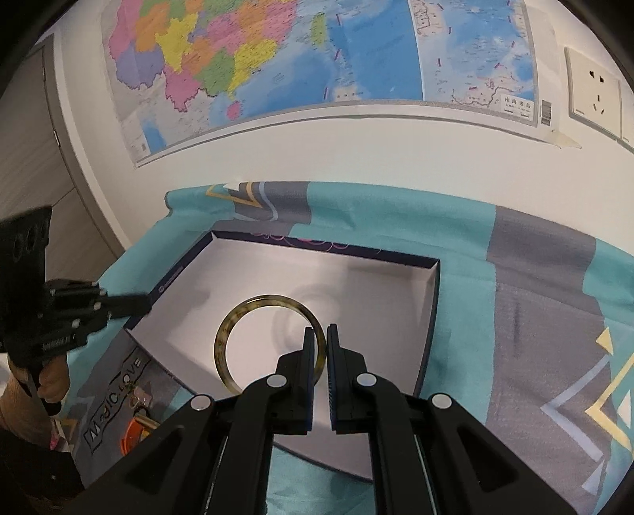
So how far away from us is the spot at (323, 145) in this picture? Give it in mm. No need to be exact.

294 mm

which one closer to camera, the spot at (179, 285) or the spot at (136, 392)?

The spot at (136, 392)

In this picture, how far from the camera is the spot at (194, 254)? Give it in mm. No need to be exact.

306 mm

